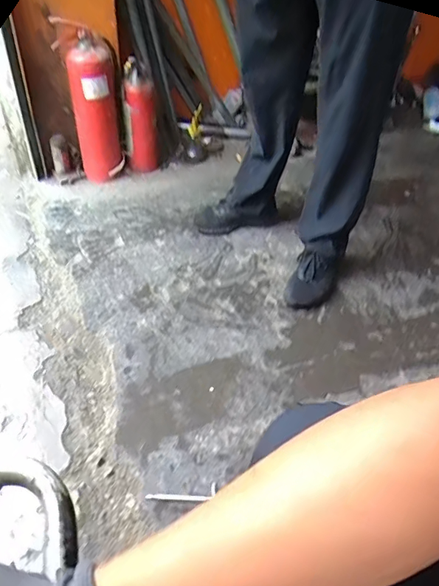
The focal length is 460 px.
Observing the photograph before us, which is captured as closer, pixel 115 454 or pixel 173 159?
pixel 115 454

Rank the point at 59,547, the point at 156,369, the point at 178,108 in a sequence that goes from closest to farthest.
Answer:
the point at 59,547
the point at 156,369
the point at 178,108

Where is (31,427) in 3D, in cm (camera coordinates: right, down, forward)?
(-39.1, 27.9, 96.2)

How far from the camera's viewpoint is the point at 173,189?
1592 millimetres

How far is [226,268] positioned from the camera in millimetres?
1302

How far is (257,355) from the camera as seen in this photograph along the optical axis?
106.3 centimetres

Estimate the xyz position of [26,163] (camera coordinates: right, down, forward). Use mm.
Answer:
(-652, -437, 1569)

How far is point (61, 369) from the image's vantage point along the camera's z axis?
1053 millimetres

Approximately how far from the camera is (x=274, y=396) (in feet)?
3.264

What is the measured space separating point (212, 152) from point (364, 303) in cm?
94.0

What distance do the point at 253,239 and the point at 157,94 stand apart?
69.9 centimetres

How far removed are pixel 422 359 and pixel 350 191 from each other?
42.6 cm

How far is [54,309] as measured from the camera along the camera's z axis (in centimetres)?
117.5

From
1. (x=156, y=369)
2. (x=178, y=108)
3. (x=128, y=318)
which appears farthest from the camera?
(x=178, y=108)

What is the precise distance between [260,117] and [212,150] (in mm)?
646

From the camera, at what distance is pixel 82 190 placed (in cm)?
154.7

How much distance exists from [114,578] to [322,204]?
1016 mm

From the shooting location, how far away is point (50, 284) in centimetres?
124.0

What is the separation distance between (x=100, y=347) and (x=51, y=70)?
38.09 inches

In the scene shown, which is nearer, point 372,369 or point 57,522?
point 57,522

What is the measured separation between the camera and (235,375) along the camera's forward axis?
1.030 metres

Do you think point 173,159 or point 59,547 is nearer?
point 59,547

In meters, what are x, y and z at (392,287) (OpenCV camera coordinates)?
(0.467, -0.014, 1.253)
